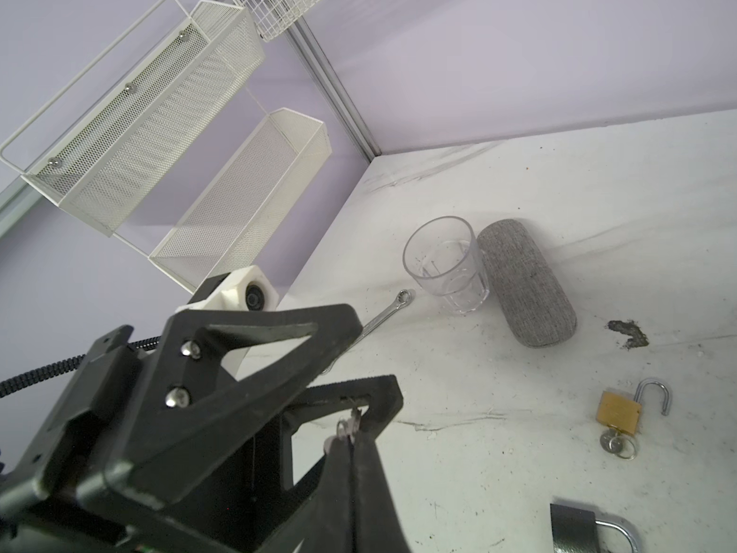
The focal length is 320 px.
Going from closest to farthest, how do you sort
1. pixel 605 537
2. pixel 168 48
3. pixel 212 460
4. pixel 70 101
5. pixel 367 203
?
pixel 212 460 < pixel 605 537 < pixel 70 101 < pixel 168 48 < pixel 367 203

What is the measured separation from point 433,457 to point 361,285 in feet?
0.88

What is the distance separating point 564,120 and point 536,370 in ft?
1.21

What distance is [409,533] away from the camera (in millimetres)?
308

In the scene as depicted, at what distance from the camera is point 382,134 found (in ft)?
2.41

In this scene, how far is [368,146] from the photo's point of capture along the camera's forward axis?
0.77 metres

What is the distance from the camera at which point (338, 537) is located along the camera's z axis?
0.06m

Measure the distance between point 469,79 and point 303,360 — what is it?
0.56 meters

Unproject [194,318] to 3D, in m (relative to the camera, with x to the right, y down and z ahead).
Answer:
(-0.071, 0.016, 0.125)

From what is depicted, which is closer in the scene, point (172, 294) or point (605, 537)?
point (605, 537)

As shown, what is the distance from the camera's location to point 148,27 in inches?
17.48

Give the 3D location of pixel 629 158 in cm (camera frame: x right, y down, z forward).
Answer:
(31.1, -13.2, 39.8)

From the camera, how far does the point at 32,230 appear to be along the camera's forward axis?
40.4 cm

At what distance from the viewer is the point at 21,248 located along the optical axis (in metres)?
0.40

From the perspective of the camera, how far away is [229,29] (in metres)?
0.39

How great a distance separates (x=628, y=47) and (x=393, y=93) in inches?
14.18

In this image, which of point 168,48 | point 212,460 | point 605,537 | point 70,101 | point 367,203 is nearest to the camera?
point 212,460

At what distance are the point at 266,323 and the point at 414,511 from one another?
0.29m

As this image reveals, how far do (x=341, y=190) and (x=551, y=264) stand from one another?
1.617 ft

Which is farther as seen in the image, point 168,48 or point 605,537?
point 168,48

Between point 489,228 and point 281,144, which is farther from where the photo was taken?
point 281,144

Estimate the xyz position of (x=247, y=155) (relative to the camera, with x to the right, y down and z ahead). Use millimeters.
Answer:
(-221, -205, 559)

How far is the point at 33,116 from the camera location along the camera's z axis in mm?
377
